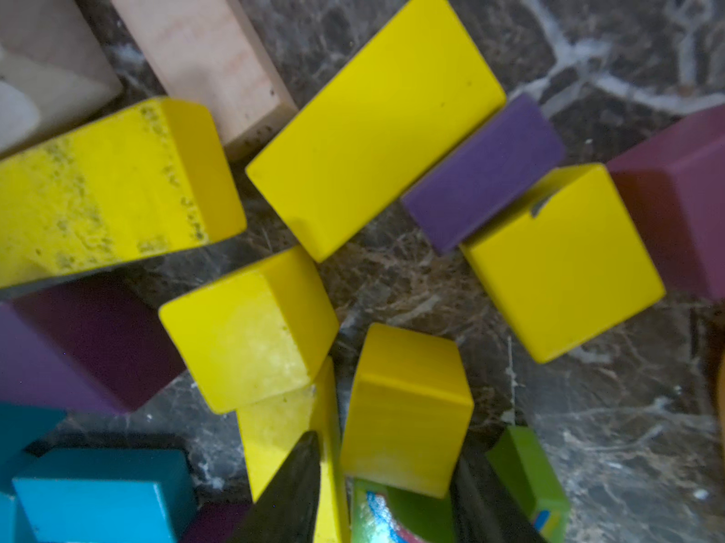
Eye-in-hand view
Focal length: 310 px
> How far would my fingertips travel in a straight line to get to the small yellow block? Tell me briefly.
The small yellow block sits 25 mm from the gripper's fingertips.
